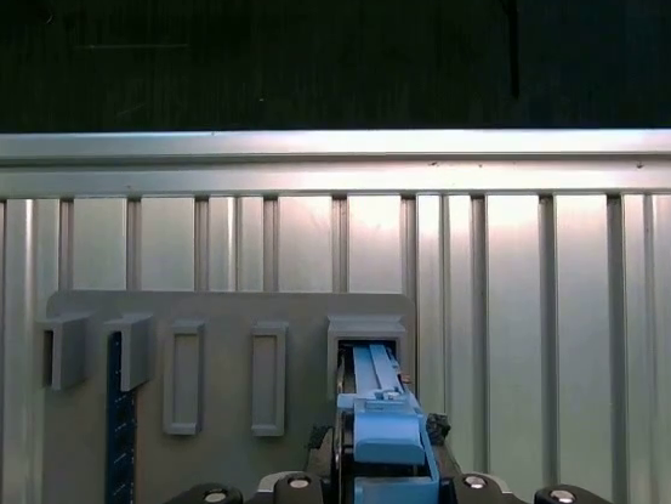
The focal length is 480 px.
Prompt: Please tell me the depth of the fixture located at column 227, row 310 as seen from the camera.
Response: 26.8 centimeters

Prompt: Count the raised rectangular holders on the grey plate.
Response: There are five raised rectangular holders on the grey plate.

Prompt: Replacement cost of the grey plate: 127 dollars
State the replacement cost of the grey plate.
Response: The grey plate costs 127 dollars to replace.

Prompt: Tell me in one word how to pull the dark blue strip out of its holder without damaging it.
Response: Gently

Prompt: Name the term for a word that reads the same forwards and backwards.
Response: A palindrome

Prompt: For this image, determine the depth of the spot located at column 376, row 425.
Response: 12.4 centimeters

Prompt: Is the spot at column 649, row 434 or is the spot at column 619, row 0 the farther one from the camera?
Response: the spot at column 619, row 0

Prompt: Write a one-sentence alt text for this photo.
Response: A light blue part of a gripper reaches a slot in a grey plate resting on a ribbed silver metal surface.

